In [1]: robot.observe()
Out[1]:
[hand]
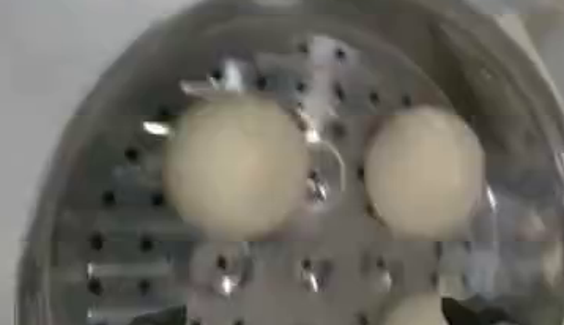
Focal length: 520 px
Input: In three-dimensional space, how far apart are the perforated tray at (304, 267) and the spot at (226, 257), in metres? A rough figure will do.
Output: 0.05 metres.
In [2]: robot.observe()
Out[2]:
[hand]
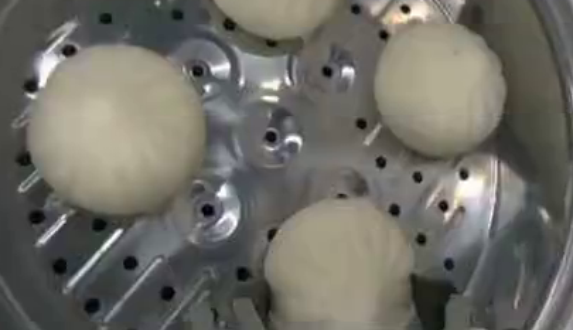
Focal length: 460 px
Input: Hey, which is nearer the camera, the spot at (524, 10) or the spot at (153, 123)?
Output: The spot at (153, 123).
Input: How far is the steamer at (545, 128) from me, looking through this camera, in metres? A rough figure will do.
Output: 0.23 metres.
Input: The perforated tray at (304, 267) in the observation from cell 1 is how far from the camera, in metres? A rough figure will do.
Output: 0.30 metres.
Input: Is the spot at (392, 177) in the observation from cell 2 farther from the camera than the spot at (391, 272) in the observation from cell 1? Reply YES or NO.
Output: NO.
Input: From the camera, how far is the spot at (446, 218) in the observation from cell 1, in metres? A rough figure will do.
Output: 0.29 metres.
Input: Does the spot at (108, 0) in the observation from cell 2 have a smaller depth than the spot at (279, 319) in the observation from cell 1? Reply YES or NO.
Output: YES.
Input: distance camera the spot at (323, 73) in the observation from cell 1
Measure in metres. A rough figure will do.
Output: 0.31 metres.
